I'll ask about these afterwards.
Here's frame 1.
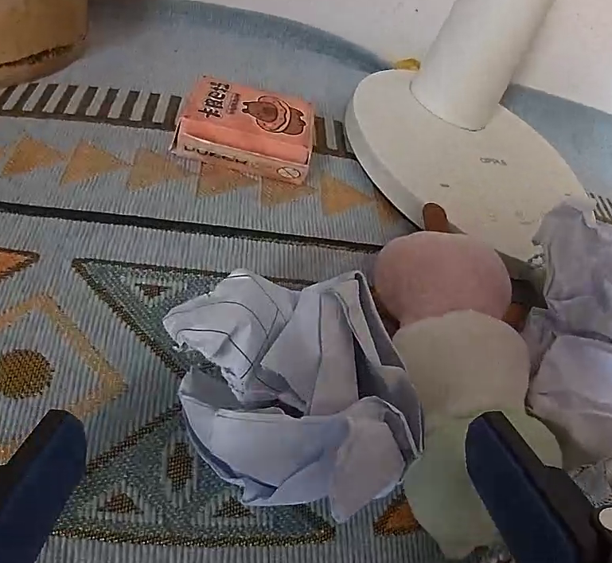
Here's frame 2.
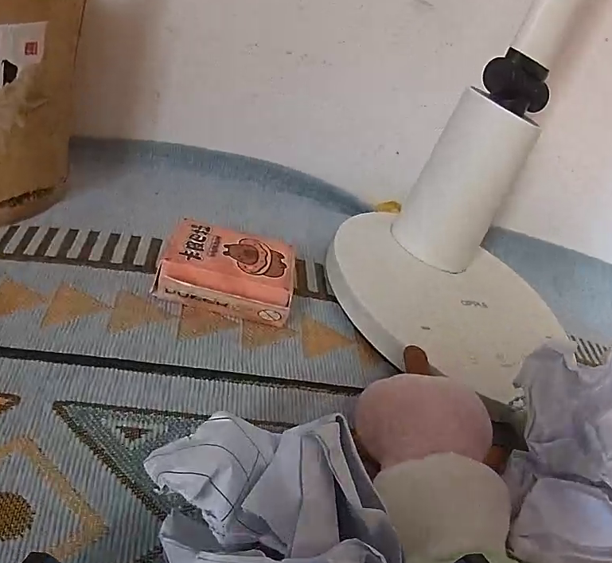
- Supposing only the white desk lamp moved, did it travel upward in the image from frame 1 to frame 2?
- no
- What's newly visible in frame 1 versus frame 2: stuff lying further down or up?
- down
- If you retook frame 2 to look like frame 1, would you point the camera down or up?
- down
